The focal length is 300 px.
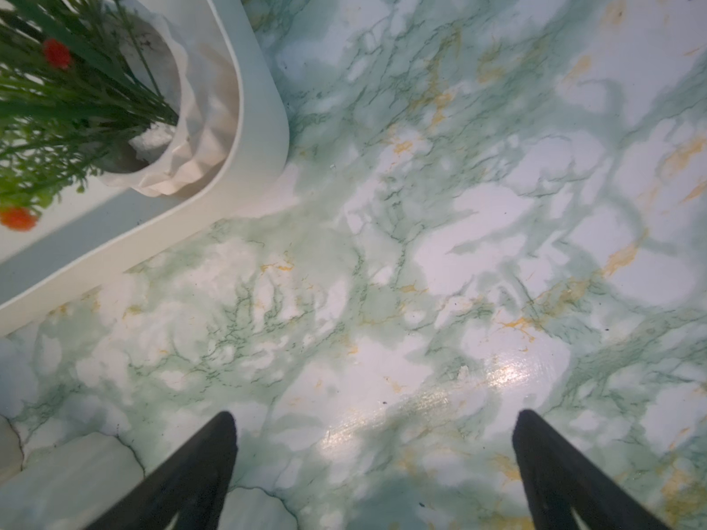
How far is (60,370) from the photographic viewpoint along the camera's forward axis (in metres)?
0.27

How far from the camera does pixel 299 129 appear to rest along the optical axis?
8.60 inches

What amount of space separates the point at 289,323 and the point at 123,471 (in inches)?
7.54

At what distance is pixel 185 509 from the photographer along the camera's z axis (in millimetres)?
84

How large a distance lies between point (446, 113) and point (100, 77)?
0.18m

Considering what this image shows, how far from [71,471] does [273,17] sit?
0.36 m

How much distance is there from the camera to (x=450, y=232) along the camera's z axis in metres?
0.21

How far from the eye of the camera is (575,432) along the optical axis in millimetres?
207

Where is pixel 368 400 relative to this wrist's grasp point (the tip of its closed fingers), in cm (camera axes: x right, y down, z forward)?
(0.8, 4.8, 13.4)

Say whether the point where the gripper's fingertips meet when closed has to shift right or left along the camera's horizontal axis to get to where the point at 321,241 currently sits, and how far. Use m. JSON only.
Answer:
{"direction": "left", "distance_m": 0.028}

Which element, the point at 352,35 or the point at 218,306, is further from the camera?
the point at 218,306

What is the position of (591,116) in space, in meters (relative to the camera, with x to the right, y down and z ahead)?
(0.155, -0.090, 0.186)

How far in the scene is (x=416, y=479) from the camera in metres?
0.23

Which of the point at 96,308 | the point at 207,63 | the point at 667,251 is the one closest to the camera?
the point at 207,63

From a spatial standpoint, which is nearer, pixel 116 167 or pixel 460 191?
pixel 116 167

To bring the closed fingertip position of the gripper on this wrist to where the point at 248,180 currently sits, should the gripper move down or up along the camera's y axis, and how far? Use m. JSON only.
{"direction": "up", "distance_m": 0.096}

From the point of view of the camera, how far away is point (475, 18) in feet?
0.63

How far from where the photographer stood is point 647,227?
0.19 metres

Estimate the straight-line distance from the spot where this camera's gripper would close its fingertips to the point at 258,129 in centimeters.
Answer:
14.4

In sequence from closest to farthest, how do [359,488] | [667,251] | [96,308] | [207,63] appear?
[207,63], [667,251], [359,488], [96,308]

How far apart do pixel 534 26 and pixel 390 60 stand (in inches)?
3.71

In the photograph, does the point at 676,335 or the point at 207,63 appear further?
the point at 676,335

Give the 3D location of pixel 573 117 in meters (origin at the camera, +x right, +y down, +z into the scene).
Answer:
(0.144, -0.090, 0.188)

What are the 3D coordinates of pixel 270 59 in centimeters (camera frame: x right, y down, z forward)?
(-6.0, -14.0, 21.7)

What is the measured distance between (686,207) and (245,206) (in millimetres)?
300

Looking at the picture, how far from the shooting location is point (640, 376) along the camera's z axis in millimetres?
196
